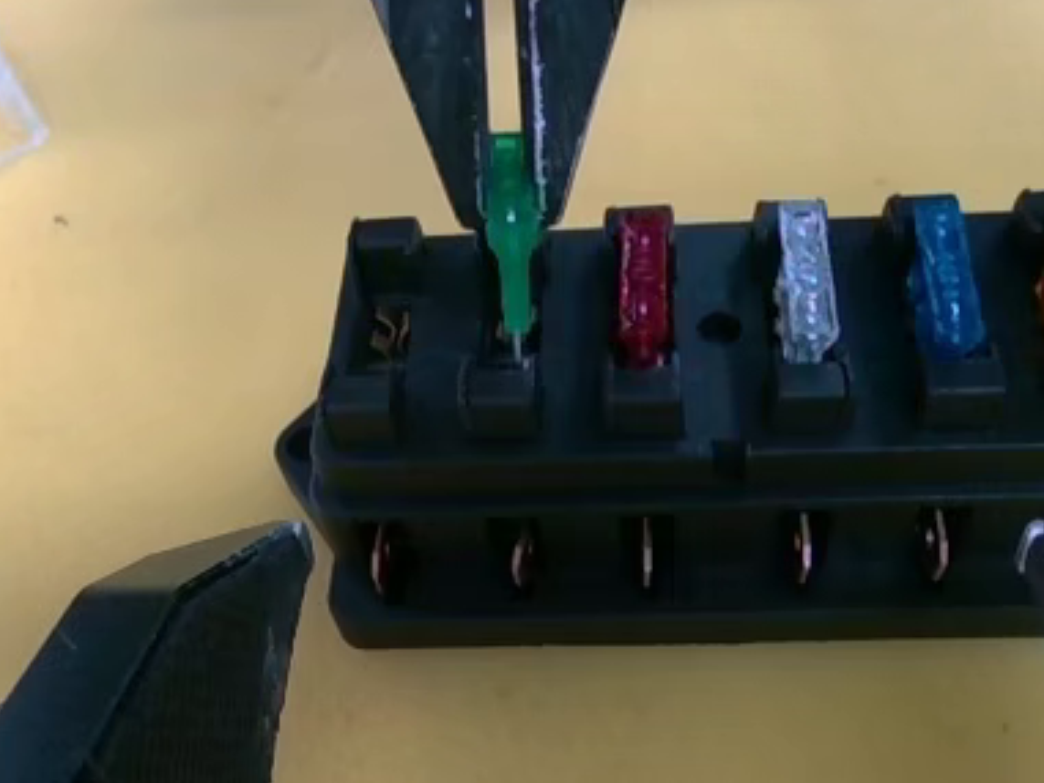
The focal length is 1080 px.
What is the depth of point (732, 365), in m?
0.125
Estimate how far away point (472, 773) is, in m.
0.131
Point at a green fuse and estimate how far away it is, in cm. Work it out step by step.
Position in the image: (502, 225)
Edge pixels: (513, 132), (513, 349)
Size in pixels = 349 - 132 = 217 px
Real size ≈ 2.4 cm
Distance = focal length * real size / size in pixels = 1080 * 2.4 / 217 = 11.9 cm
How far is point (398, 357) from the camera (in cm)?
12.7
